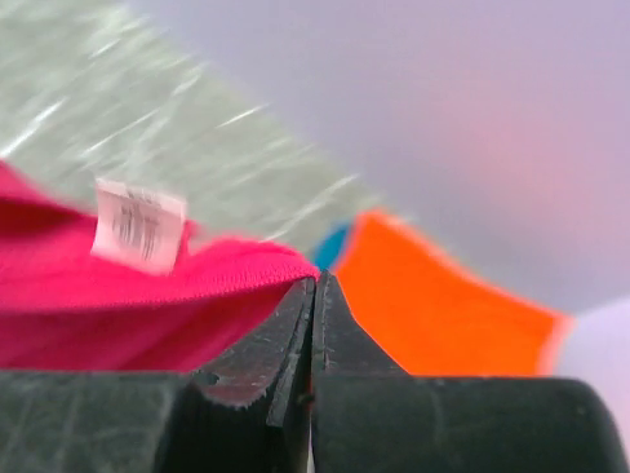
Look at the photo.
**Question:** Which one is more in the foreground, the spot at pixel (128,31) or the spot at pixel (380,8)?
**Answer:** The spot at pixel (380,8)

**Question:** What's the camera's distance to the spot at pixel (52,396)?
**Answer:** Approx. 3.4 cm

**Question:** What is the distance between the camera and the spot at pixel (465,189)?
**Answer:** Approx. 62.2 cm

